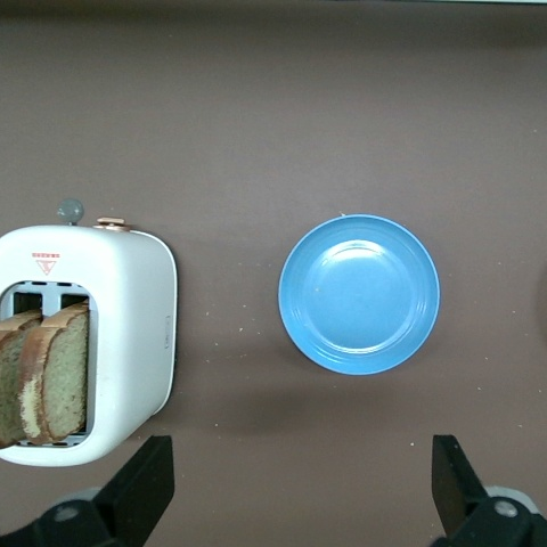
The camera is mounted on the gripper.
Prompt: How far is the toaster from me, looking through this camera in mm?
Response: 391 mm

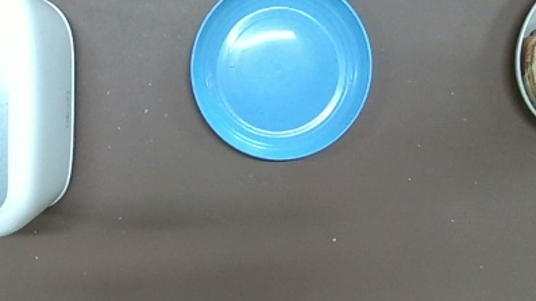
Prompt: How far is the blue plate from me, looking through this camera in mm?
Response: 588 mm

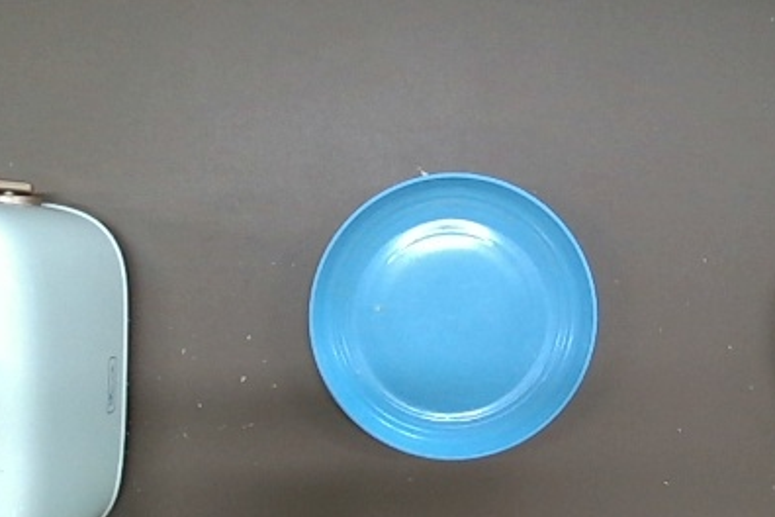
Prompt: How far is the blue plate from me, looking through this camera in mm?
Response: 542 mm

